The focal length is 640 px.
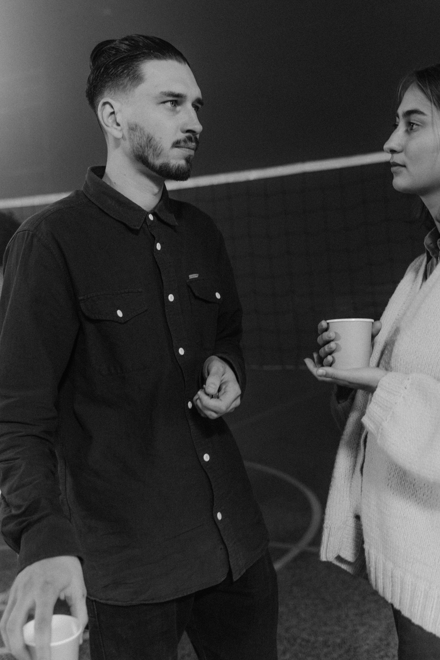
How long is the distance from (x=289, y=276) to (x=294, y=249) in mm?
176

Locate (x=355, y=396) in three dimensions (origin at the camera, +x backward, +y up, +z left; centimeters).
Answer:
(-152, -16, -32)

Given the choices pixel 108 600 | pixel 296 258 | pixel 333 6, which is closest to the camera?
pixel 108 600

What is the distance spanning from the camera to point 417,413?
3.82 ft

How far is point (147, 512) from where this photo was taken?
1356mm

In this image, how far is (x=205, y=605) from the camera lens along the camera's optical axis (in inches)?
58.6

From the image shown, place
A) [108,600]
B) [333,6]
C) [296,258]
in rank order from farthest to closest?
1. [296,258]
2. [333,6]
3. [108,600]

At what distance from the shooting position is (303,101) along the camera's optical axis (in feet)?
12.3

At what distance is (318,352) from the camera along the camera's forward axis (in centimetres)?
141

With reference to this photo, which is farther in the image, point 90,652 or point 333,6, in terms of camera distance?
point 333,6

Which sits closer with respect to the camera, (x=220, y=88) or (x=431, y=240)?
(x=431, y=240)

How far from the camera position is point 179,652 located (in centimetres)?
242

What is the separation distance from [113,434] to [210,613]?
505 mm

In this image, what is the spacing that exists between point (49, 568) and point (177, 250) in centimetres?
83

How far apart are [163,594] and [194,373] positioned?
48cm

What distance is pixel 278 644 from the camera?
2463mm

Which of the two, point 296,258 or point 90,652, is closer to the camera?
point 90,652

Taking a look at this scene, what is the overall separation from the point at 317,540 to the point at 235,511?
213cm

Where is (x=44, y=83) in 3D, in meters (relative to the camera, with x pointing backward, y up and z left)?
(-3.89, 1.51, 1.07)

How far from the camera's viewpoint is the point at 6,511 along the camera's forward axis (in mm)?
1090

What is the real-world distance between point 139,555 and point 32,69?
3.39 m

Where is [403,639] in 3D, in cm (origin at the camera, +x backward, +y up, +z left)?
(-128, -62, -37)

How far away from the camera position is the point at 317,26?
11.5 feet
